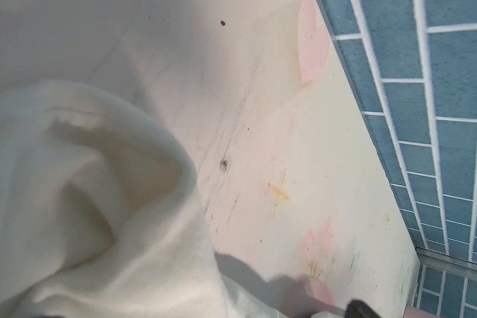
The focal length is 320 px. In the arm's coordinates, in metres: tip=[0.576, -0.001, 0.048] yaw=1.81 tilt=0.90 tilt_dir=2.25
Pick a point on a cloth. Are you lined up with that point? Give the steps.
Cloth: pixel (20, 211)
Going straight down, the gripper lands at: (168, 297)
Error right in the image ≈ -0.034 m
Error up in the image ≈ 0.032 m
Image right, in the arm's axes = (cos(yaw), sin(yaw)) = (cos(1.81), sin(1.81)) = (-0.237, 0.972)
Image up, in the arm's axes = (-sin(yaw), cos(yaw)) = (-0.972, -0.237)
Move = error right · image right + error up · image up = -0.034 · (-0.237, 0.972) + 0.032 · (-0.972, -0.237) = (-0.023, -0.041) m
New position = tip + move = (0.576, -0.001) + (-0.023, -0.041) = (0.553, -0.042) m
Distance to move = √((-0.023)² + (-0.041)²) = 0.047 m
Lined up (within 0.02 m)? 0.047 ≥ 0.02, so no
